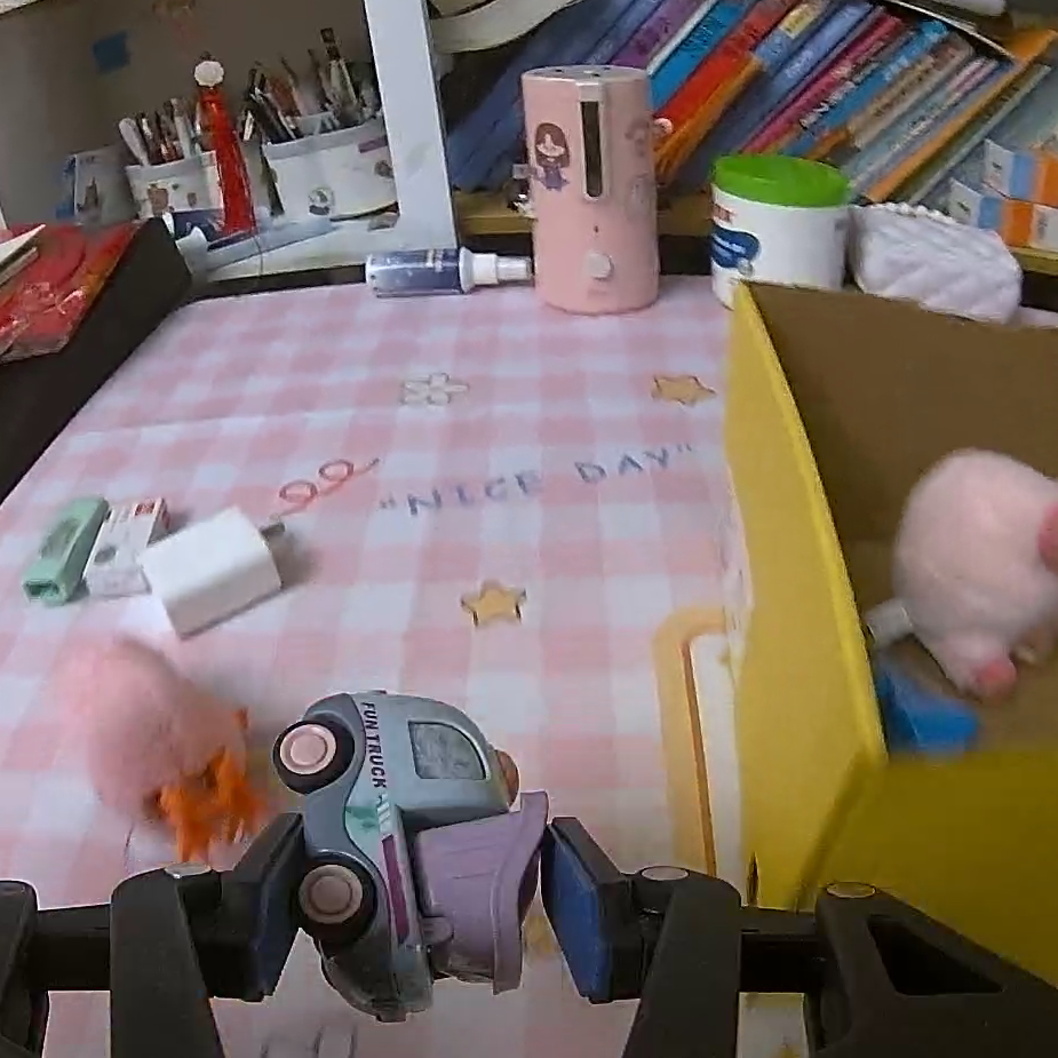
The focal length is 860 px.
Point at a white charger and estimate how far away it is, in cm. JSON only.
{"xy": [207, 572], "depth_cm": 33.9}
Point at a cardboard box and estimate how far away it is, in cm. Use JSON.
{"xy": [1020, 175], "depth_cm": 47.1}
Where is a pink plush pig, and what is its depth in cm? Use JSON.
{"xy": [1008, 557], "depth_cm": 23.2}
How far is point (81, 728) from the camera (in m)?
0.235
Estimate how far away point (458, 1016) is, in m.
0.220
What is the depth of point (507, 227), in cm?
58.5
